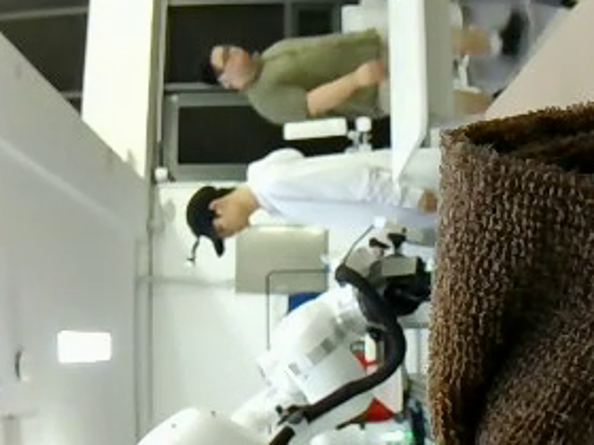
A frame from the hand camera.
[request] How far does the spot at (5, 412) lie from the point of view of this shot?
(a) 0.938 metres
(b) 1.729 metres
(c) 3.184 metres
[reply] c
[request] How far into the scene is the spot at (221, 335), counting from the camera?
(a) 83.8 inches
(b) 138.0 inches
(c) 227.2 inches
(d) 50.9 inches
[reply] c
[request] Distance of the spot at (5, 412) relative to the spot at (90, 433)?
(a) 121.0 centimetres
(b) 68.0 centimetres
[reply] a
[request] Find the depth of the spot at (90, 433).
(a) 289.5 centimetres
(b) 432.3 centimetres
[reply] b
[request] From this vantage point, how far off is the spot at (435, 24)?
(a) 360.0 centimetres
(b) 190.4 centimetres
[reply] b
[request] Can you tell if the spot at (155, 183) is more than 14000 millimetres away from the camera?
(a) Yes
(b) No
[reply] b
